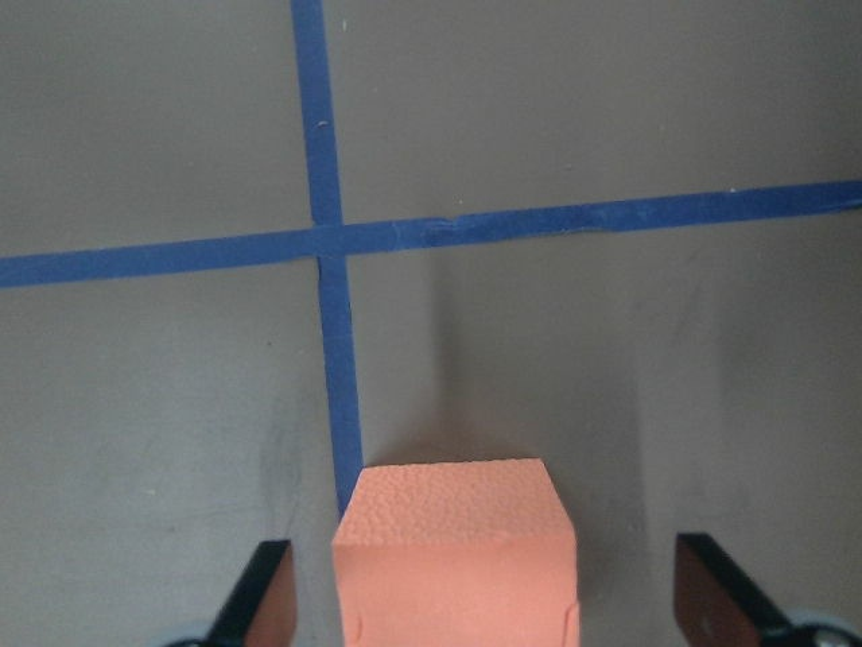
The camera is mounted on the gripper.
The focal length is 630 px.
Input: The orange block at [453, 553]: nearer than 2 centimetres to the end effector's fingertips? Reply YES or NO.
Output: YES
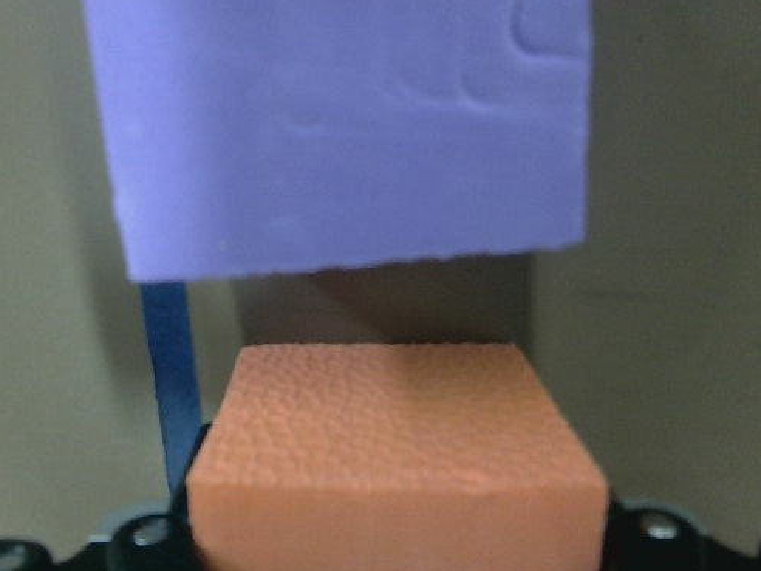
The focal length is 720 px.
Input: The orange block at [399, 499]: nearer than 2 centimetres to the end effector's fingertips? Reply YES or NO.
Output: NO
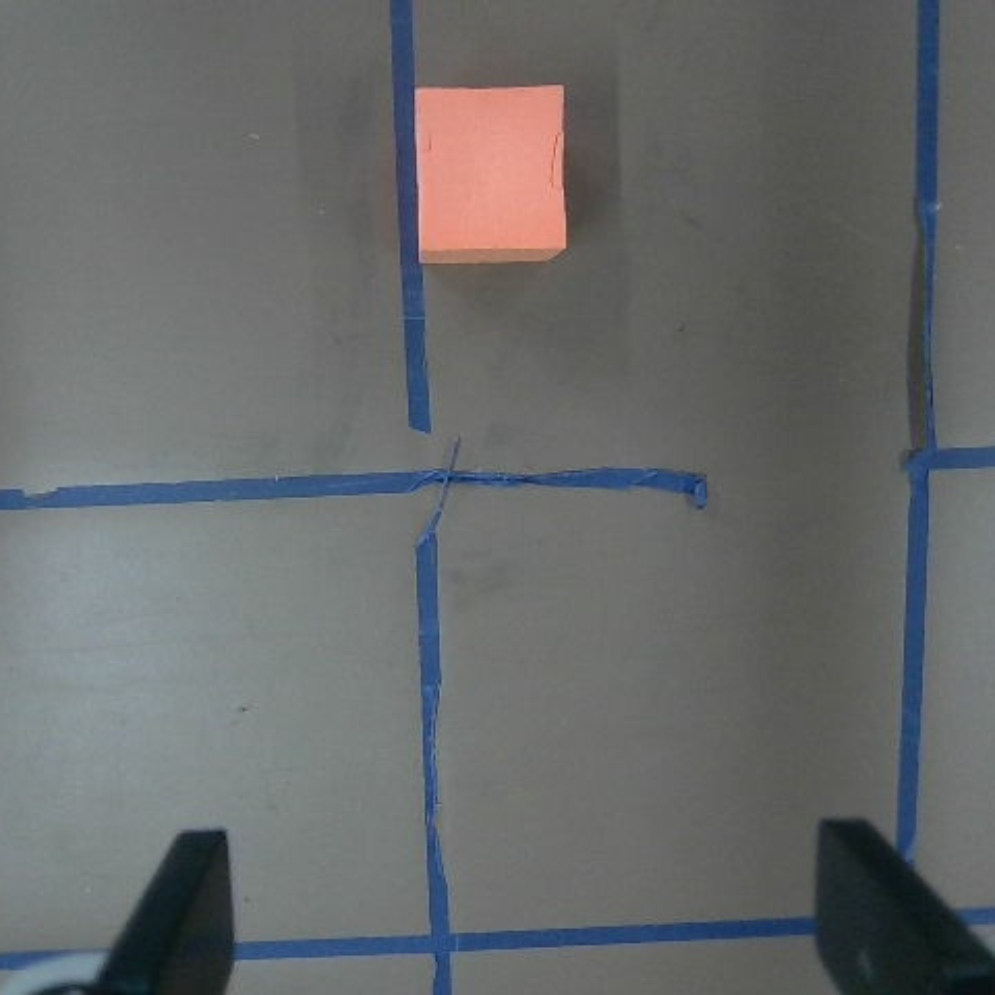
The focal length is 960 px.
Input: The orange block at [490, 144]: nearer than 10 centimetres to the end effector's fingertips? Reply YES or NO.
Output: NO
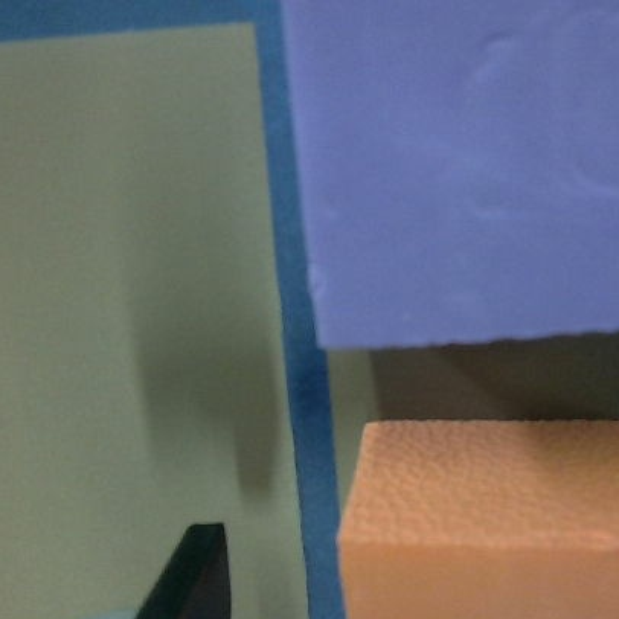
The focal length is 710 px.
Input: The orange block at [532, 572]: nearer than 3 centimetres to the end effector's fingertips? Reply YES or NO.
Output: NO
